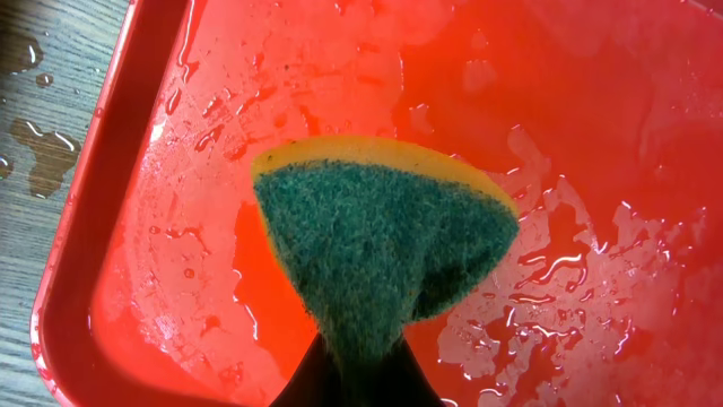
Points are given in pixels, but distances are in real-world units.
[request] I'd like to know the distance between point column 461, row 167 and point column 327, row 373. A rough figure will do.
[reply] about 0.14 m
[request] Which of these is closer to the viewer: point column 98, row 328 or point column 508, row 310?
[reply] point column 98, row 328
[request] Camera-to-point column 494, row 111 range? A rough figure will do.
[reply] about 0.18 m
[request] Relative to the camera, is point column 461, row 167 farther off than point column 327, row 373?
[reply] yes
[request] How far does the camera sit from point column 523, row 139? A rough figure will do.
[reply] about 0.19 m
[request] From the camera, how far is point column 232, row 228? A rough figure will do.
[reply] about 0.17 m
